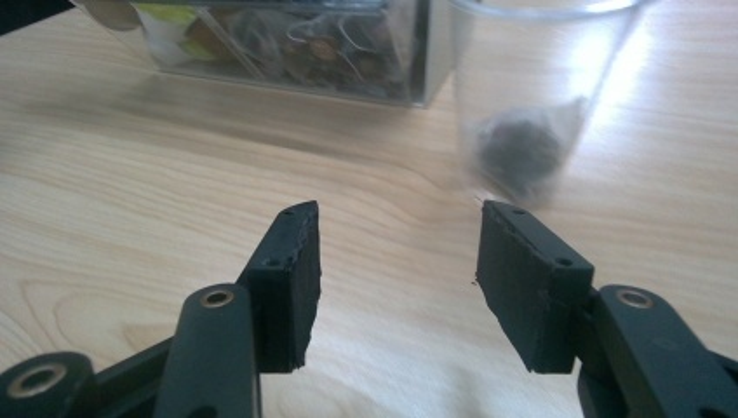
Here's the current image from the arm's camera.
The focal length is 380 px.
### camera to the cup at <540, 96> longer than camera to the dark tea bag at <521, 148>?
No

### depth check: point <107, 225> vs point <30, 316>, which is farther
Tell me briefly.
Point <107, 225> sits farther back.

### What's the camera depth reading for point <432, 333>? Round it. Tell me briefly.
Its depth is about 6 in.

